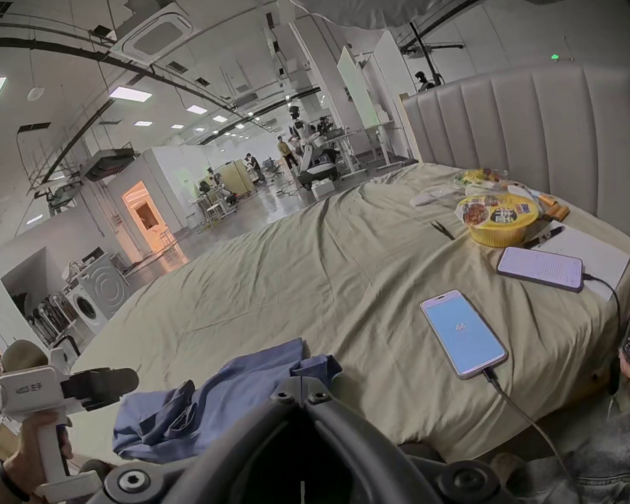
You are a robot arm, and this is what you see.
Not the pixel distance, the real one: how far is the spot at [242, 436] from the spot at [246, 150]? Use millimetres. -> approx. 7844 mm
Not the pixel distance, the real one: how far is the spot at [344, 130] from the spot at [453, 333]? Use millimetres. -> approx. 4443 mm
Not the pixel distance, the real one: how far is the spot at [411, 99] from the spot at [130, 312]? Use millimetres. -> approx. 1714 mm
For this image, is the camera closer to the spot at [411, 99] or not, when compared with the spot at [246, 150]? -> yes
